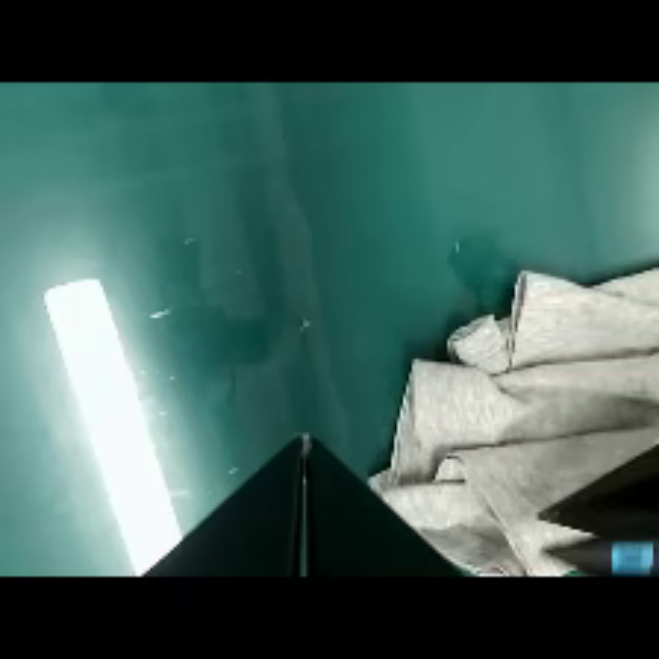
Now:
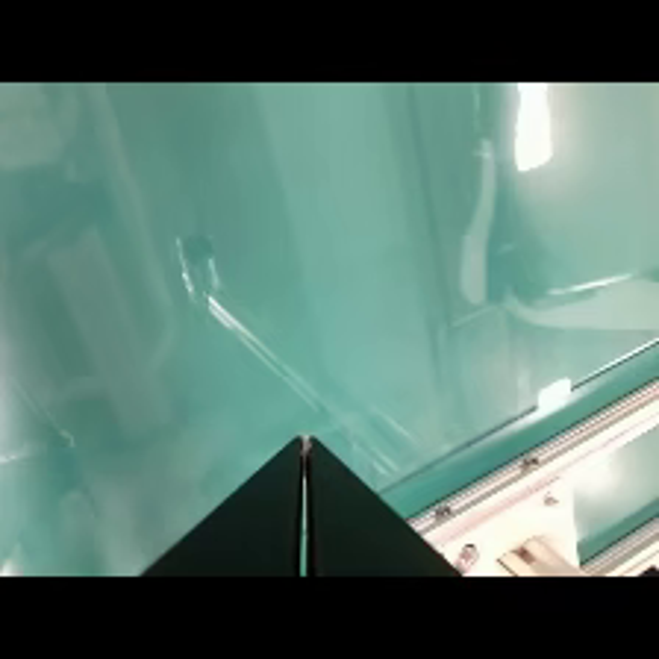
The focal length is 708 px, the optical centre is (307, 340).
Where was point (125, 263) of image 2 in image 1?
out of view
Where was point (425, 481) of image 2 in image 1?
out of view
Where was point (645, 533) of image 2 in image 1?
out of view
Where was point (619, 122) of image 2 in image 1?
out of view
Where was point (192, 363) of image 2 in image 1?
out of view
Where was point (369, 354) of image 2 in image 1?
out of view
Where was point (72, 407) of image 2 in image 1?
out of view
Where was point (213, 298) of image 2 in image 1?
out of view
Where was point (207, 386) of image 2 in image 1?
out of view
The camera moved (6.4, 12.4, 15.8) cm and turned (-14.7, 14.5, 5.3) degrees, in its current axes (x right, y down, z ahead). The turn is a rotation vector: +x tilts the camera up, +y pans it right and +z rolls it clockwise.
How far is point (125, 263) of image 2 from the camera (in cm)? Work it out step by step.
In image 1: out of view, so can't triangulate
Estimated depth ~ 31.3 cm
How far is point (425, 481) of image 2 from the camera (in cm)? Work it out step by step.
In image 1: out of view, so can't triangulate
Estimated depth ~ 43.6 cm
